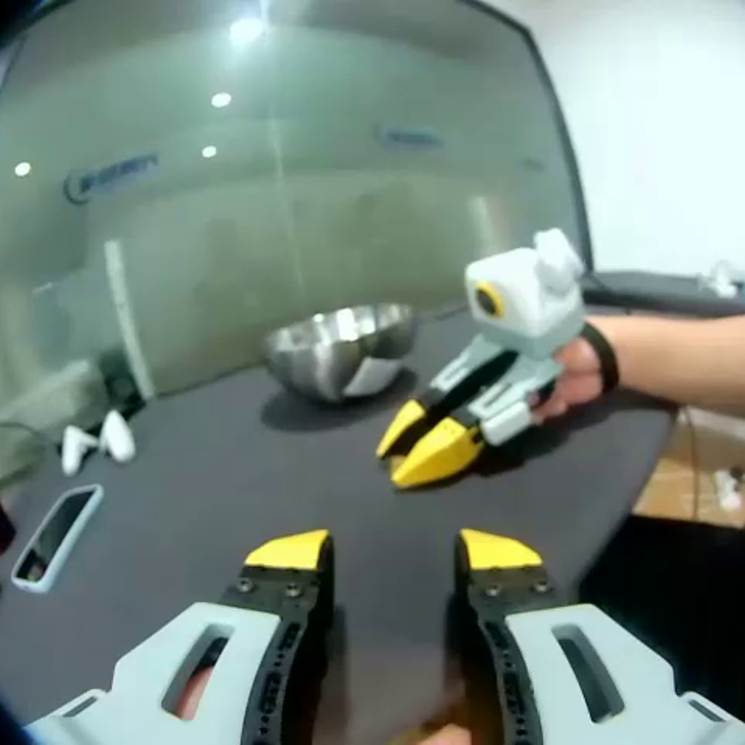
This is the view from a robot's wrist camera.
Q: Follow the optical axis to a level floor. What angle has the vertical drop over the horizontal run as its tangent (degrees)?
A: 19°.
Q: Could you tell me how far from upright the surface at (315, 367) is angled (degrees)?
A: 15°.
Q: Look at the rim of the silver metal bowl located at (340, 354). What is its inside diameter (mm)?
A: 187 millimeters.
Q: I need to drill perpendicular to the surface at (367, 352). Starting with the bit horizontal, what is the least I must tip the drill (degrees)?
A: 15°.
